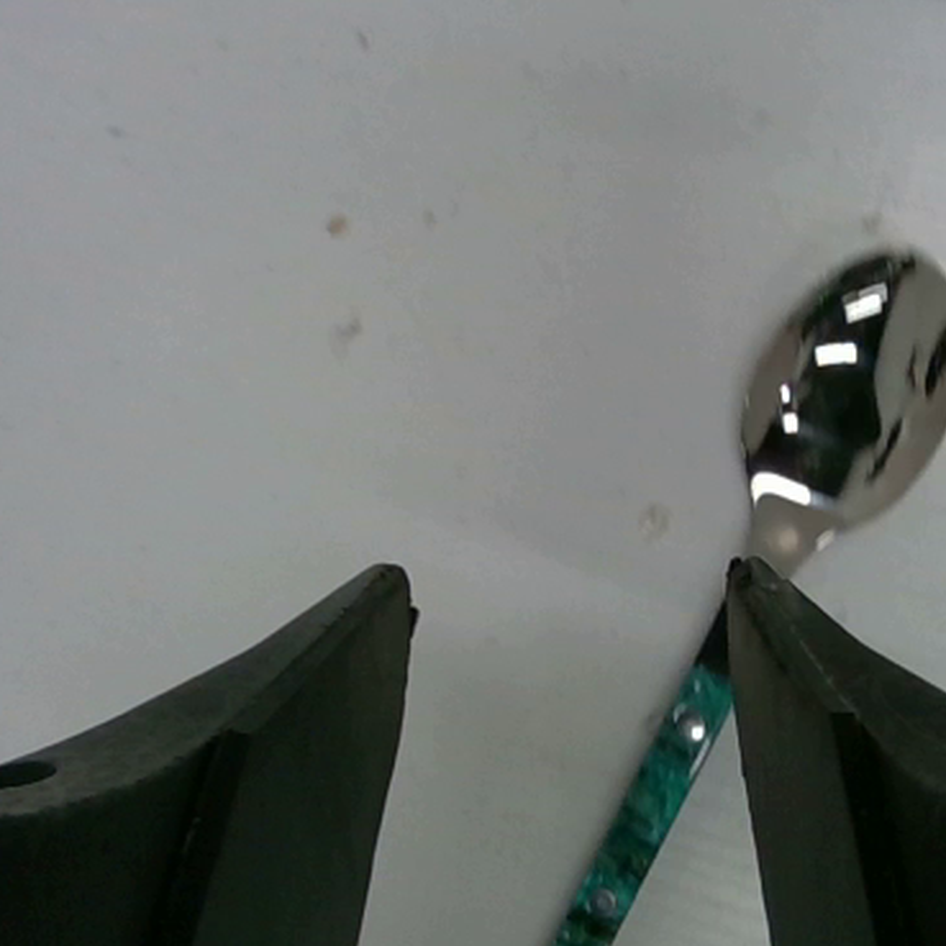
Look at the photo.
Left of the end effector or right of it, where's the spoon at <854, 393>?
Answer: right
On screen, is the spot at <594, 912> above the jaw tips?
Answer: no
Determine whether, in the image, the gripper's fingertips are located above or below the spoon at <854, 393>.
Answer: below
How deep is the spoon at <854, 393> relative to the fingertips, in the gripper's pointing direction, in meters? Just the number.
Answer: 0.06
